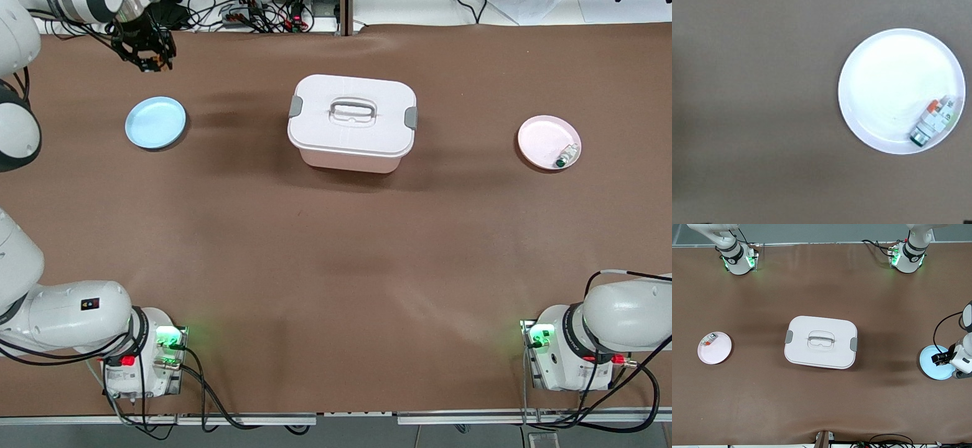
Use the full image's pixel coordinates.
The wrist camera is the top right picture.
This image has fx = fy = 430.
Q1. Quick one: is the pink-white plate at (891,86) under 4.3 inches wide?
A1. no

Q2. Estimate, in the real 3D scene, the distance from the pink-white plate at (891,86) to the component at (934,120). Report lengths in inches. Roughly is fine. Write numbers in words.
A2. three inches

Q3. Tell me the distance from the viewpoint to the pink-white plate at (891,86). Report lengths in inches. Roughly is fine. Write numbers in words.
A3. twenty-five inches

